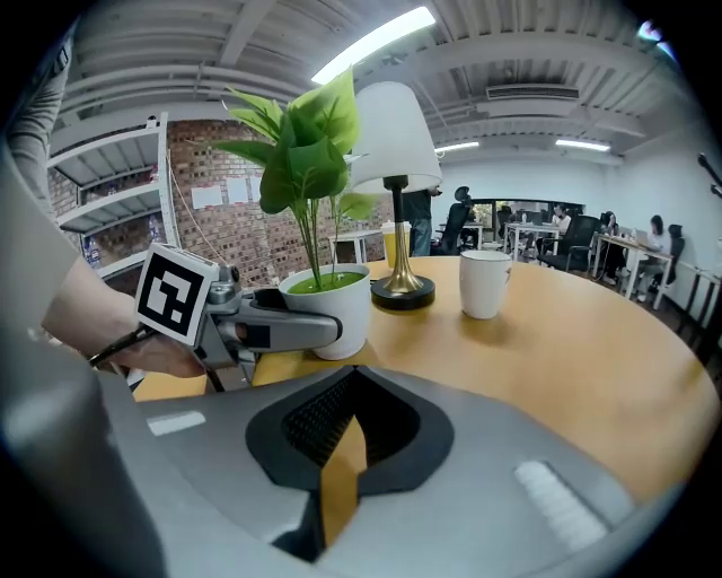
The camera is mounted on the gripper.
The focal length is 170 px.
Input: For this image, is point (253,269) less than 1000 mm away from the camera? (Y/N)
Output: N
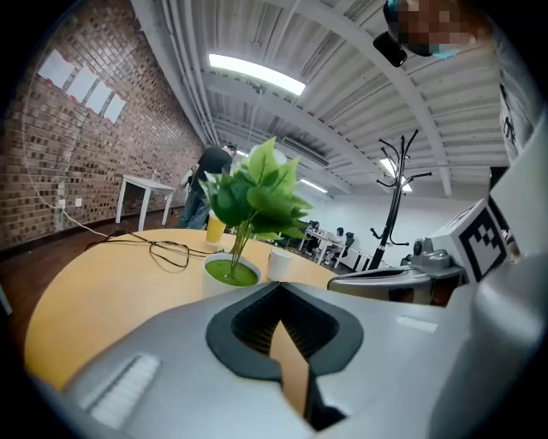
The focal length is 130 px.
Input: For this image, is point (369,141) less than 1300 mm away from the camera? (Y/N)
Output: N
